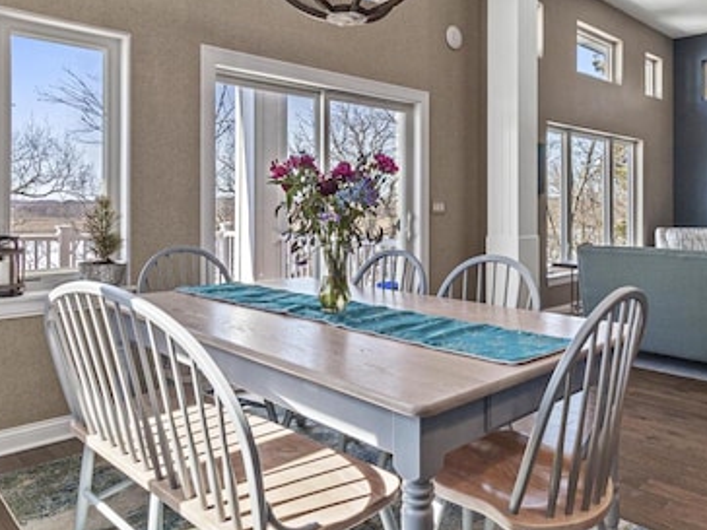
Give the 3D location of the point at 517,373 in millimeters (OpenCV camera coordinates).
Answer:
(394, 257, 1466)

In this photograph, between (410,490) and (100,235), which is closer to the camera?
(410,490)

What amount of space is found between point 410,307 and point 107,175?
187 centimetres

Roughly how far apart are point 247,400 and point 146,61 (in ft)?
6.07

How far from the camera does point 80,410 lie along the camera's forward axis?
196cm

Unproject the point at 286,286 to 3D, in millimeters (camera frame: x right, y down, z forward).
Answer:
(-305, 92, 2836)

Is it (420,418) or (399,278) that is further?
(399,278)

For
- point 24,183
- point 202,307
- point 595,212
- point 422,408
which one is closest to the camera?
point 422,408

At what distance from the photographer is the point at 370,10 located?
6.19 ft

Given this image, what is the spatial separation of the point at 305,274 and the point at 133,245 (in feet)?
4.20

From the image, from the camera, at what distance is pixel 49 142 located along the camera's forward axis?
9.96 feet

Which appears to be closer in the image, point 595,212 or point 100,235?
point 100,235

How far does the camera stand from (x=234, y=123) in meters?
3.74

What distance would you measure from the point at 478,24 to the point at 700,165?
441cm

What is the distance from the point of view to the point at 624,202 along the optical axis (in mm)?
7401

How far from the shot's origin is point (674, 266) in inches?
153

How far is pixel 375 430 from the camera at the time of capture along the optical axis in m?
1.37

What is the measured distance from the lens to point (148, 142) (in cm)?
323

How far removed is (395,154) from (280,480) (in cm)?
349

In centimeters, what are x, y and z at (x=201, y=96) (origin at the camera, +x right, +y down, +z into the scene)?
(-86, -96, 341)

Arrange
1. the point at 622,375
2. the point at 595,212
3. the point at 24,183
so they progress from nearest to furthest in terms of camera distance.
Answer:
the point at 622,375, the point at 24,183, the point at 595,212

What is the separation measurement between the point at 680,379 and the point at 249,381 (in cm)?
338

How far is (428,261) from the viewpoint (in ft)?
15.9
